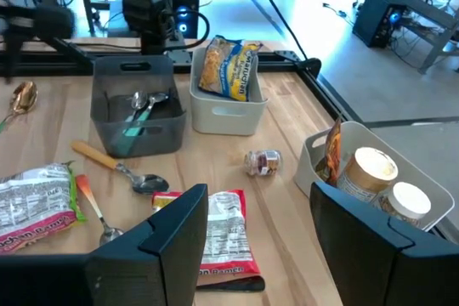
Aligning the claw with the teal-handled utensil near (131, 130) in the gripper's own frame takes 6.7 in to the left and 2.3 in down.
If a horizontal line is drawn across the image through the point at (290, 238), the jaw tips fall above it.
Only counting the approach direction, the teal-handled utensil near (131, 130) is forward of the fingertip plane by 11.7 in.
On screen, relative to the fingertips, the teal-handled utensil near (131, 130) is higher.
